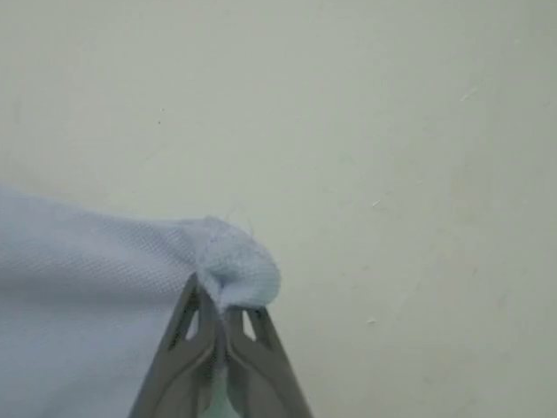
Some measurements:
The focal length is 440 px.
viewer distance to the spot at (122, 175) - 19.6 cm.
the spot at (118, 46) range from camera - 19.2 cm.
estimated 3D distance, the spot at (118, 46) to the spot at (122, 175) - 5.8 cm.
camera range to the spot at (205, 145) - 20.0 cm.
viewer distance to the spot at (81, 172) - 19.4 cm.
